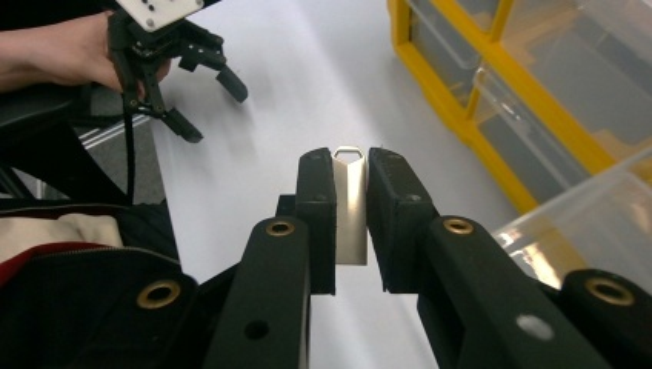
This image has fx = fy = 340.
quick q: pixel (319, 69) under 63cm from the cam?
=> yes
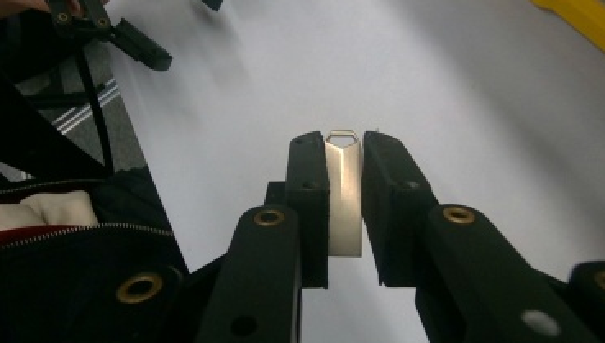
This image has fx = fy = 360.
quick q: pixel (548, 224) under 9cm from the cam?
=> no
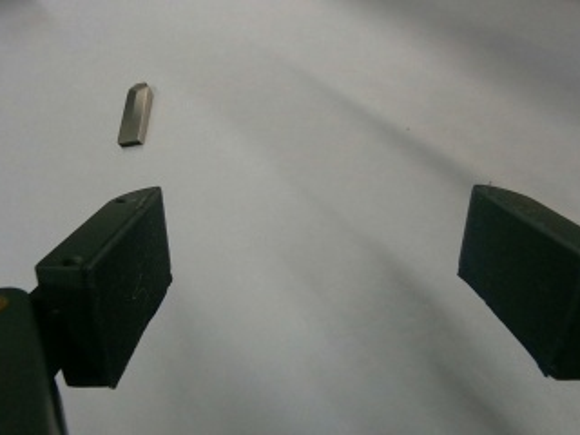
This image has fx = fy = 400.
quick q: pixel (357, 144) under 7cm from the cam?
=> no
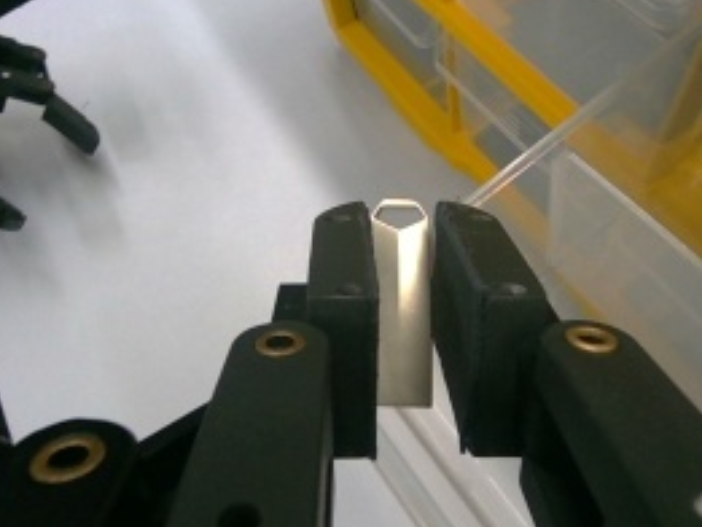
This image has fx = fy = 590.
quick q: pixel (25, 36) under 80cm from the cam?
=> yes
